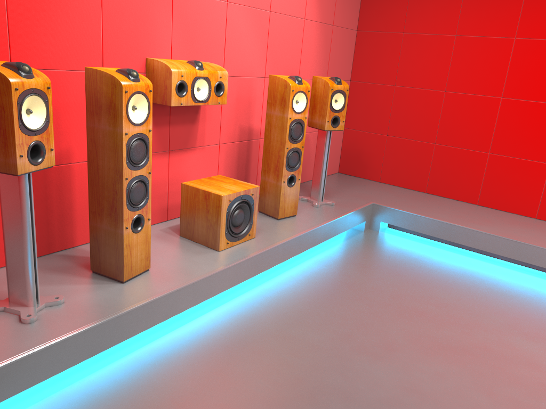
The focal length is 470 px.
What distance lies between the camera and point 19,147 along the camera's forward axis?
1.79m

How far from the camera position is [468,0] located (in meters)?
4.19

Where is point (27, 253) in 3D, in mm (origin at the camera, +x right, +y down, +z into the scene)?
(-1036, 209, 2000)

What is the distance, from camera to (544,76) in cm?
396

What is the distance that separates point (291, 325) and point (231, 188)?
903 mm

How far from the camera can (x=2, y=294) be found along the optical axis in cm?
219

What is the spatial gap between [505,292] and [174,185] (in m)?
2.41

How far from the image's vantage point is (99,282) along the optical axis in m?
2.39

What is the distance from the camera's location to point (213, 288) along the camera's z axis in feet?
8.65

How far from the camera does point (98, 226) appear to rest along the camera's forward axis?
7.80ft

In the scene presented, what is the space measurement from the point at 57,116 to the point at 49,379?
1.31 meters

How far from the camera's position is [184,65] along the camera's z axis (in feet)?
9.41

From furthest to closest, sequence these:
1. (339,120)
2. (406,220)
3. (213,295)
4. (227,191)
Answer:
(406,220)
(339,120)
(227,191)
(213,295)

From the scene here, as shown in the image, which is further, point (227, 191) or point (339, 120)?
point (339, 120)

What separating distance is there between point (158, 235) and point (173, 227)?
0.59 ft

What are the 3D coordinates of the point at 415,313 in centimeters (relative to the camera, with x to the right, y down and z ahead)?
(86, 67, 287)

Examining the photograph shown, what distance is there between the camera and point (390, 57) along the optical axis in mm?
4697

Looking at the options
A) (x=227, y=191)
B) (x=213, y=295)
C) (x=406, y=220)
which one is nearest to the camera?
(x=213, y=295)

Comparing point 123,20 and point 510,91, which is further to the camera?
point 510,91

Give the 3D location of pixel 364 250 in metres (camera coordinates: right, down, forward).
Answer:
(0.73, 0.37, 3.79)

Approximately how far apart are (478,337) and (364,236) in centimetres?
155

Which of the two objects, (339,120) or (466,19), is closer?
(339,120)

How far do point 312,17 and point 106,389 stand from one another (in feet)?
11.2
